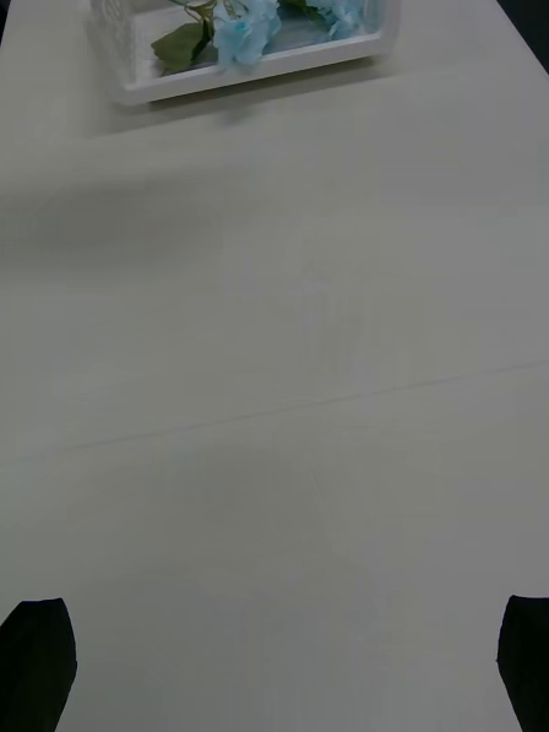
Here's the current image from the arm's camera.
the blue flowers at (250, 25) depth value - 576 millimeters.
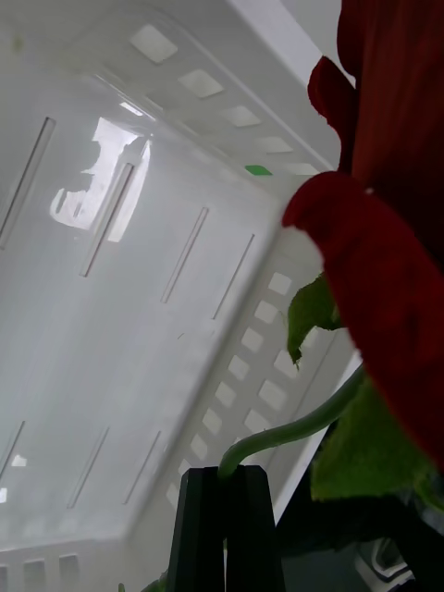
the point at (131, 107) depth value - 210 millimeters.
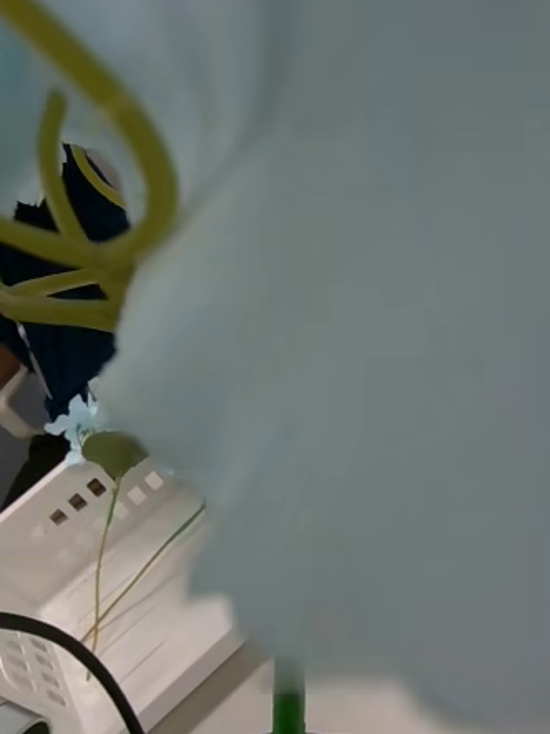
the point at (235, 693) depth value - 508 millimeters.
